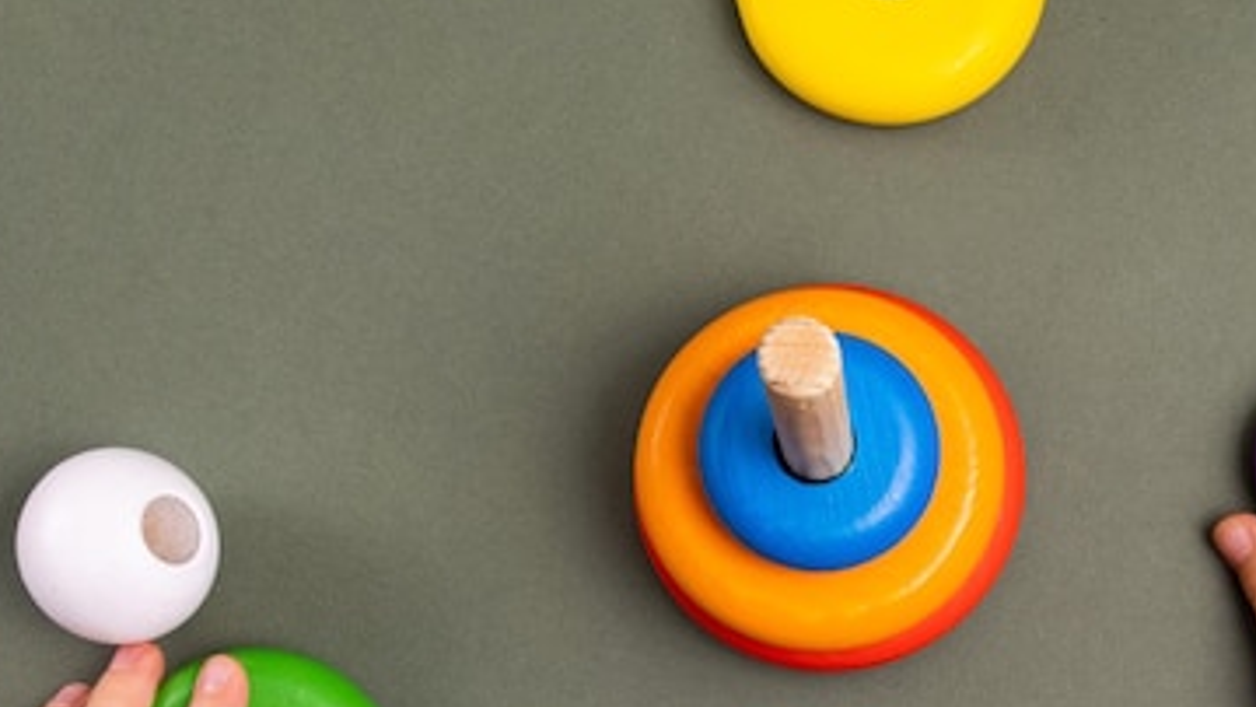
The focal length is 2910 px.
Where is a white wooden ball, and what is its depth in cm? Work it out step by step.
Pixel: (117, 547)
Opposite edges: (19, 519), (215, 575)
Size in the image = sqrt((215 - 19)^2 + (575 - 519)^2) = 204 px
Actual size: about 4.3 cm
Depth = focal length * actual size / size in the image = 2910 * 4.3 / 204 = 61.3 cm
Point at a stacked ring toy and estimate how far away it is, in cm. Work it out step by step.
Pixel: (848, 523)
Opposite edges: (641, 526), (1019, 446)
Size in the image = sqrt((1019 - 641)^2 + (526 - 446)^2) = 386 px
Actual size: about 8.0 cm
Depth = focal length * actual size / size in the image = 2910 * 8.0 / 386 = 60.3 cm
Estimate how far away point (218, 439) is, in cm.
64.9
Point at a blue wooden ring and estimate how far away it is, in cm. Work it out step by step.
Pixel: (848, 495)
Opposite edges: (704, 488), (935, 442)
Size in the image = sqrt((935 - 704)^2 + (488 - 442)^2) = 236 px
Actual size: about 4.7 cm
Depth = focal length * actual size / size in the image = 2910 * 4.7 / 236 = 58.0 cm
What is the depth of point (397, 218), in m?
0.657
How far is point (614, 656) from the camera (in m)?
0.638
